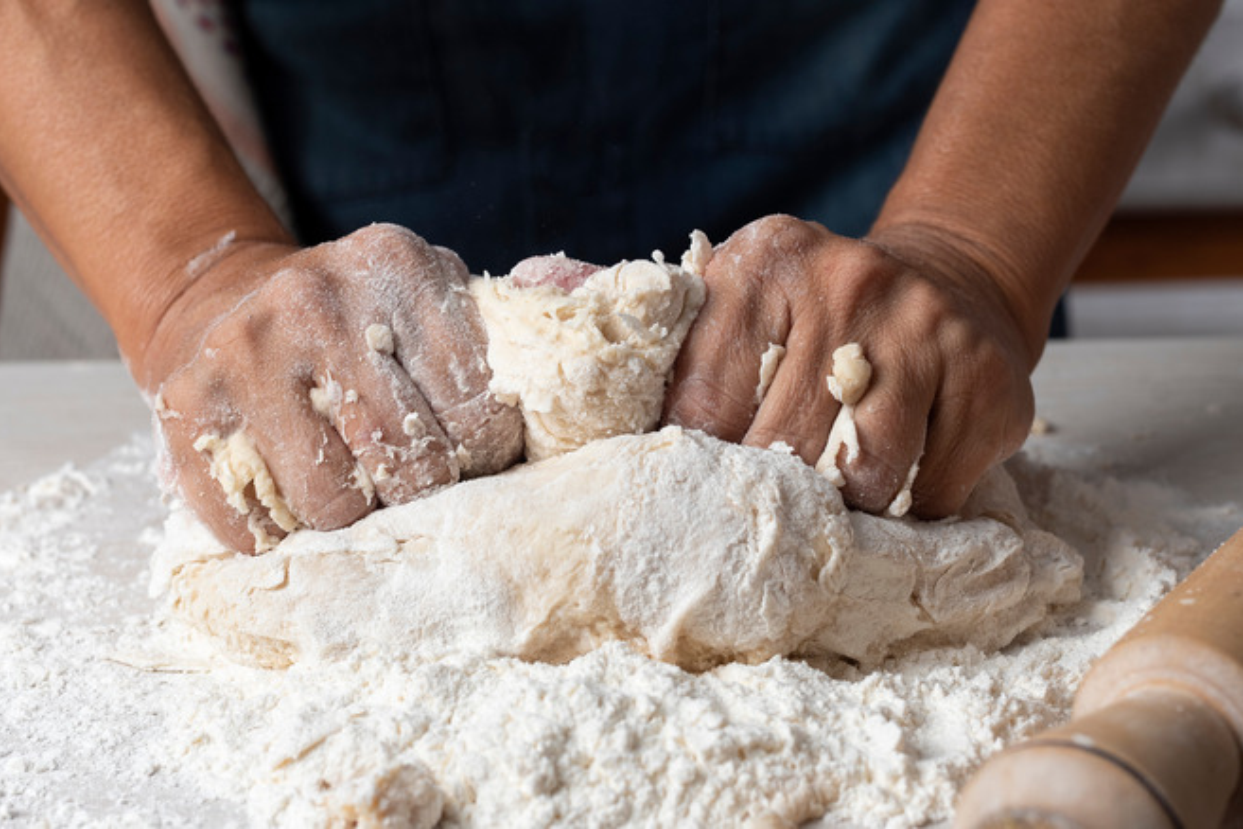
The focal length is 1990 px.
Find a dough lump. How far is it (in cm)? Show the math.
Location: (623, 525)
Edge pixels: (169, 525), (1077, 563)
Apparent size = sqrt((1077 - 169)**2 + (563 - 525)**2) = 909 px
Real size ~ 24.0 cm
Depth = focal length * real size / apparent size = 1990 * 24.0 / 909 = 52.5 cm
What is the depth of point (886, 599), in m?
0.535
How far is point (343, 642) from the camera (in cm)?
52.3
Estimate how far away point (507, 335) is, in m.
0.534
